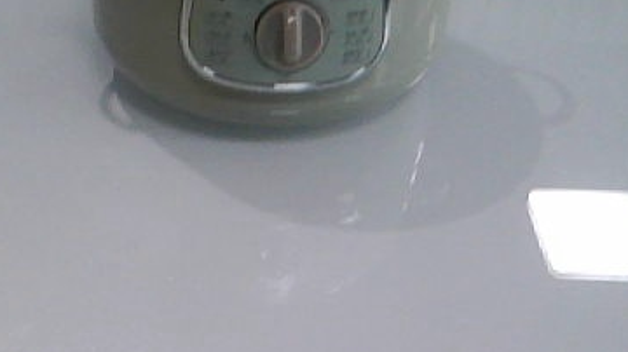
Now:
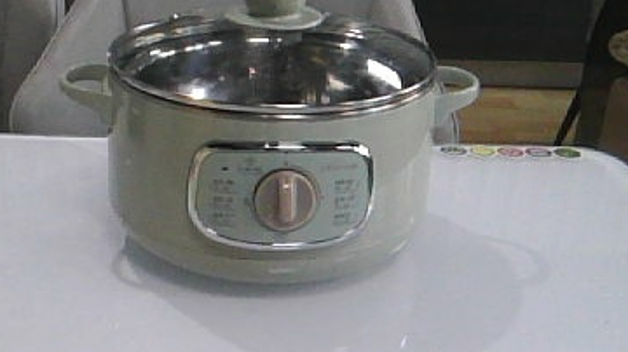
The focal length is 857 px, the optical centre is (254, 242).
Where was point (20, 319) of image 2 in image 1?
[2, 165]
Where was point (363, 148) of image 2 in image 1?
out of view
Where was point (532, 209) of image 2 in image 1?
[562, 30]
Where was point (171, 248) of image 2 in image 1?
[164, 86]
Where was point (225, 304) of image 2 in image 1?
[224, 146]
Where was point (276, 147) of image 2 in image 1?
out of view
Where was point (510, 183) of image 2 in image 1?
out of view
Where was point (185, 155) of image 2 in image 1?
out of view
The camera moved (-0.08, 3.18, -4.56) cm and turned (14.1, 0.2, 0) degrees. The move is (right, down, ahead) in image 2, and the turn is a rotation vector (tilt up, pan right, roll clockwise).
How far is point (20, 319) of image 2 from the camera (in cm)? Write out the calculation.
In image 1: (2, 165)
Lens distortion: small
Corrected for the turn = (2, 165) rotated by (-14.1, -0.2, 0) degrees = (-3, 377)
Parallax in y = 377 − 319 = 58 px
Pixels from centre = 377 − 242 = 135 px
Depth = (focal length × move down − pixels from centre × move ahead) ÷ parallax = (857 × 3.18 − 135 × (-4.56)) ÷ 58 = (2725.26 − (-615.6)) ÷ 58 = 3340.86 ÷ 58 = 57.6 cm
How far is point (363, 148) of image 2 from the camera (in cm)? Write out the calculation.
In image 1: out of view, so can't triangulate
Depth by eye ≈ 55.1 cm
